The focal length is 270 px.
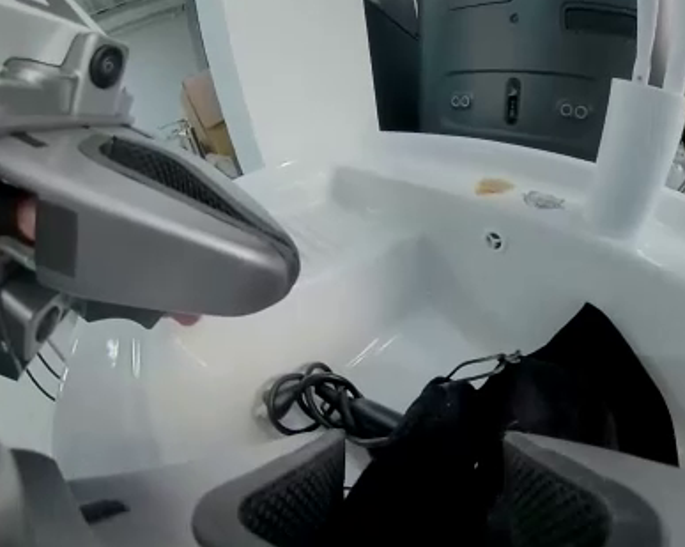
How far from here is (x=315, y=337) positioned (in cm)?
27.2

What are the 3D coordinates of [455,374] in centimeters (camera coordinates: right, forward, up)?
(11.3, 24.5, -10.4)

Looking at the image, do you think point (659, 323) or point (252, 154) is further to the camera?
point (252, 154)

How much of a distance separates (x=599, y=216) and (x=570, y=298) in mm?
72

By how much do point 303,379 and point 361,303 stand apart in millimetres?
104

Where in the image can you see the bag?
[441, 455]

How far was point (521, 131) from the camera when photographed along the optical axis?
411 mm

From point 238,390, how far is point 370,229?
22.8 cm

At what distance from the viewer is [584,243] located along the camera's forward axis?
0.485 ft

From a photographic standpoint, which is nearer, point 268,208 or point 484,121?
point 268,208

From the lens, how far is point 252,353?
0.244m

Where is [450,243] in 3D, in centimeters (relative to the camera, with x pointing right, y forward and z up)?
(11.4, 27.0, 3.4)

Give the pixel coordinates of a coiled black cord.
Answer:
[314, 399]

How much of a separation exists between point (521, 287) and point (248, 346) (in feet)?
0.841

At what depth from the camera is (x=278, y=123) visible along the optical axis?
0.421m

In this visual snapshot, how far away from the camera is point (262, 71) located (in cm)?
37.3

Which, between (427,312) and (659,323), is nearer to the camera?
(659,323)

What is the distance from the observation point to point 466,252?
0.255 m

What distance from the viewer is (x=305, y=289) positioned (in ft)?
0.858
